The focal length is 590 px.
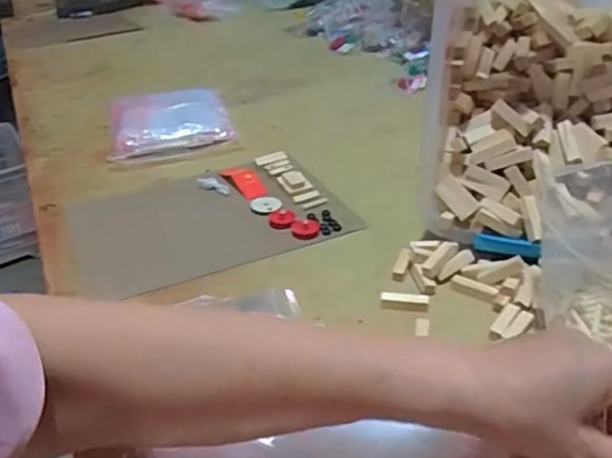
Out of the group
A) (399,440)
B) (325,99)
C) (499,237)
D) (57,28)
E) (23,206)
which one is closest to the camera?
(399,440)

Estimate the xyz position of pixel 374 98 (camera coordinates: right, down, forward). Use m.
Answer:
(0.112, -0.212, 0.964)

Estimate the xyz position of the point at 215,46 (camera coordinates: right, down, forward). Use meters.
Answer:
(-0.211, -0.425, 1.381)

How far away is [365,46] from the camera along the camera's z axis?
121.8cm

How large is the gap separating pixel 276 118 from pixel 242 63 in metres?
0.378

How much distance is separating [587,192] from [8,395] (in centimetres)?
46.8

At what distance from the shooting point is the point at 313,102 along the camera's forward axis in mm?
954

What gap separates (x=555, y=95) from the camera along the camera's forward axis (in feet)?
1.806

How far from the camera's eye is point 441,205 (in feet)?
1.864

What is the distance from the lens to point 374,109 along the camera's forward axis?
92.1cm

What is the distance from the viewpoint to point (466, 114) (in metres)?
0.570

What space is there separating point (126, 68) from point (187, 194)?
686mm

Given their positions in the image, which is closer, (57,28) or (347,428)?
(347,428)

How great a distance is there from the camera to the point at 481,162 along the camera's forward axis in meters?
0.549

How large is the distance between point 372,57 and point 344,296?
765 mm

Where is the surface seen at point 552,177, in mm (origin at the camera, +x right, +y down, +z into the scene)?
(216, -45, 521)

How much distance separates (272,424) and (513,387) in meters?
0.130

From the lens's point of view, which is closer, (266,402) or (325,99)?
(266,402)

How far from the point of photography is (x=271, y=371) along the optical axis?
308 millimetres

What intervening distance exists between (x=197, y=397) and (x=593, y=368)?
21.6 centimetres

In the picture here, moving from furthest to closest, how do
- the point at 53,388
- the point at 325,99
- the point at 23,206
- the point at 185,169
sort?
the point at 23,206, the point at 325,99, the point at 185,169, the point at 53,388

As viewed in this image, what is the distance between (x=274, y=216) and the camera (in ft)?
2.148

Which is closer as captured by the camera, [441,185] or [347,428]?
[347,428]
